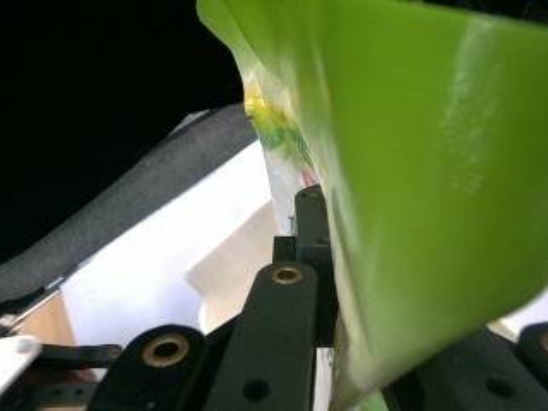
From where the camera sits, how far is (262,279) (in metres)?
0.075

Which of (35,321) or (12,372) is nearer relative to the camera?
(12,372)

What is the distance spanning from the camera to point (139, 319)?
358mm

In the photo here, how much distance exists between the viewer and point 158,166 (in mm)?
1411

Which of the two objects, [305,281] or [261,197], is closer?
[305,281]

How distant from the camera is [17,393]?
0.196 m

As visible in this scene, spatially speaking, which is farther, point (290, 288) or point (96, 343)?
point (96, 343)

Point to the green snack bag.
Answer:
(440, 187)

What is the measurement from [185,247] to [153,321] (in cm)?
7.4

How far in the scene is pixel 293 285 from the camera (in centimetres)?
7.3

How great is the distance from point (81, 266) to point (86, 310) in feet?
0.177

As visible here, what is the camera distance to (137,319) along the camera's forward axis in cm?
35.9

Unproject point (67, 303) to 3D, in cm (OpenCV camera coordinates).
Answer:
(-21.0, 10.1, 39.9)

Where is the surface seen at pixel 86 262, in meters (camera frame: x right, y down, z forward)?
(-0.199, 0.062, 0.415)

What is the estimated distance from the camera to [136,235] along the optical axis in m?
0.406

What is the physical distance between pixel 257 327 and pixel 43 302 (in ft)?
1.476

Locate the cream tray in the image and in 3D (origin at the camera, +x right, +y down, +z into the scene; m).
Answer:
[235, 257], at (-0.027, 0.037, 0.270)

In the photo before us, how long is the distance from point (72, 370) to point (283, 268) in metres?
0.193

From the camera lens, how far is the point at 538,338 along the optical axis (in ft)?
0.189
